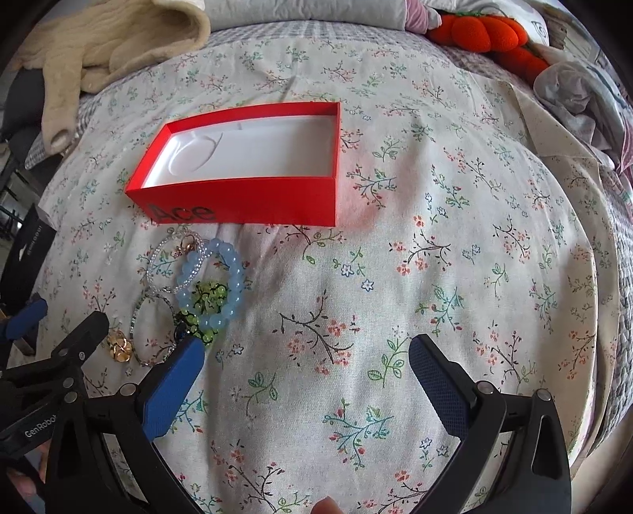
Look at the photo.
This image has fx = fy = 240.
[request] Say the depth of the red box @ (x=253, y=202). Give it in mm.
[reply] 171
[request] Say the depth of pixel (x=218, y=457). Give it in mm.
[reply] 124
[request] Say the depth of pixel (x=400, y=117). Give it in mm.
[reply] 249
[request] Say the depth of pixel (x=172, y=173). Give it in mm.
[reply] 181
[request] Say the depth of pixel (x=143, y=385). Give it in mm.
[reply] 63
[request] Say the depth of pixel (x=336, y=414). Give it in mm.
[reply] 138
